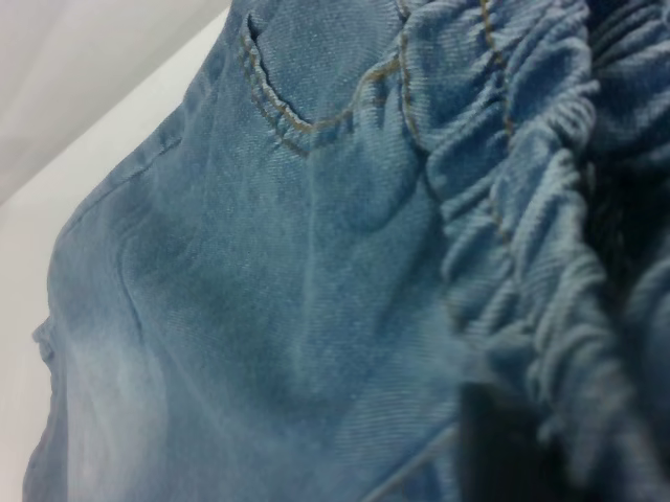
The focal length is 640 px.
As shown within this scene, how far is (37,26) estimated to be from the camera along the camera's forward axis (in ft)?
1.445

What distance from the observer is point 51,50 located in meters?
0.465

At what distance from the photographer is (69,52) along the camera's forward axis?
0.465 metres

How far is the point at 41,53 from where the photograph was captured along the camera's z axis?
47.0cm
